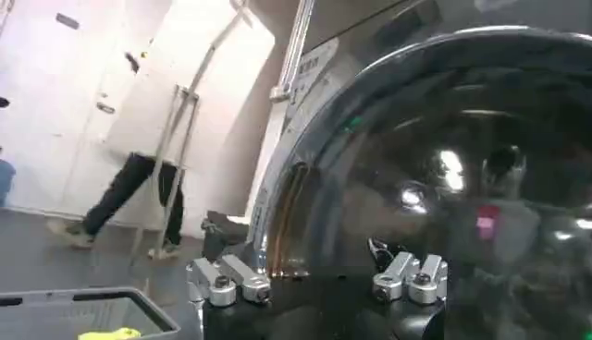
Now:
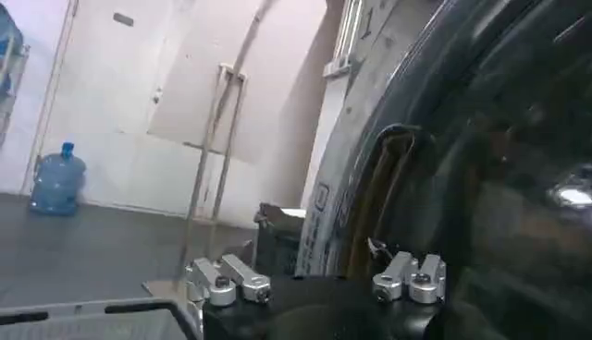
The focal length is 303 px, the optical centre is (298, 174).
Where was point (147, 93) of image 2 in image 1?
[90, 98]
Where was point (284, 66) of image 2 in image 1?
[235, 89]
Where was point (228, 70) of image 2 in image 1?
[184, 90]
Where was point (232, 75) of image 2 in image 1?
[187, 94]
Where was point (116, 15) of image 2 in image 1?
[59, 16]
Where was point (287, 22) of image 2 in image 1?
[239, 52]
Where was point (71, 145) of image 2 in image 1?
[0, 148]
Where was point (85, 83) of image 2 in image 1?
[18, 82]
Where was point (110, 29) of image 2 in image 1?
[51, 29]
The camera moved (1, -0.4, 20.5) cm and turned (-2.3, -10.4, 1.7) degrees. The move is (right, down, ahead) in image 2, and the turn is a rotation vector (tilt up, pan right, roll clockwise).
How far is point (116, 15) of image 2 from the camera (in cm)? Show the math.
Match in image 1: (59, 16)
Lens distortion: small
Corrected for the turn = (59, 16) rotated by (2.3, 10.4, -1.7) degrees = (130, 25)
Shift in x = 130 - 116 = 14 px
Pixels from centre = 130 - 298 = -168 px
Depth = (focal length * move right - pixels from centre * move ahead) / shift = (303 * 1 - (-168) * 20.5) / 14 = (303 - (-3444)) / 14 = 3747 / 14 = 267.6 cm
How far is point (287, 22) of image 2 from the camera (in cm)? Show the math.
Match in image 1: (239, 52)
Lens distortion: small
Corrected for the turn = (239, 52) rotated by (2.3, 10.4, -1.7) degrees = (290, 41)
Shift in y = 41 - 22 = 19 px
Pixels from centre = 41 - 174 = -133 px
Depth = (focal length * move down - pixels from centre * move ahead) / shift = (303 * (-0.4) - (-133) * 20.5) / 19 = (-121.2 - (-2726.5)) / 19 = 2605.3 / 19 = 137.1 cm
